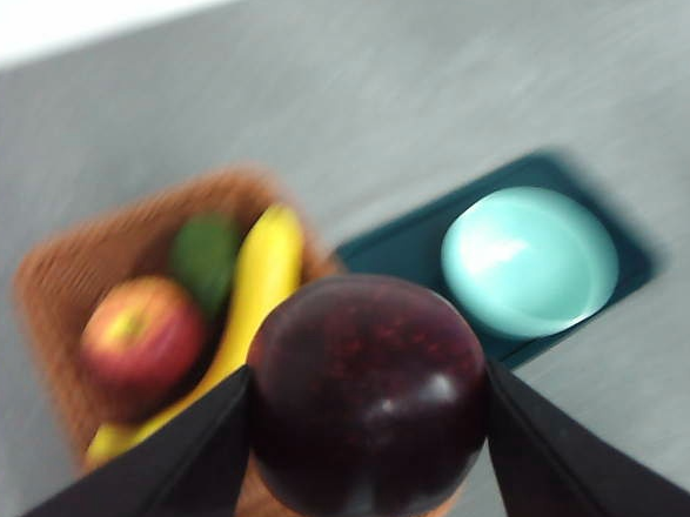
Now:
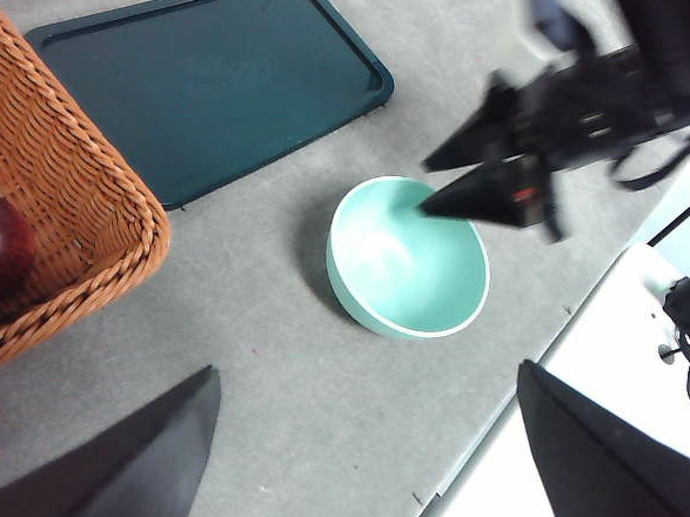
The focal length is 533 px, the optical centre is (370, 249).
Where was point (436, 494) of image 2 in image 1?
out of view
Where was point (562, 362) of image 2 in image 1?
out of view
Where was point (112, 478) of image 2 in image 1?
on the gripper
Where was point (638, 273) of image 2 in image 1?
out of view
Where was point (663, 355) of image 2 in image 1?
out of view
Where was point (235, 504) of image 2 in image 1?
out of view
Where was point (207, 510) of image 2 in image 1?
out of view
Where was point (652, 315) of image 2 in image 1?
out of view
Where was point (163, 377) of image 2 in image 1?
out of view
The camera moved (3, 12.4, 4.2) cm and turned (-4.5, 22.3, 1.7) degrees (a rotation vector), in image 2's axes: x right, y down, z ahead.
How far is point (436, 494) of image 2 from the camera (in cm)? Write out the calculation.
Same point in image 1: out of view, so can't triangulate
Depth by eye ≈ 35.5 cm
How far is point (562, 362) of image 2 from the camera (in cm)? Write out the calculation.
Same point in image 1: out of view, so can't triangulate
Depth by eye ≈ 44.6 cm
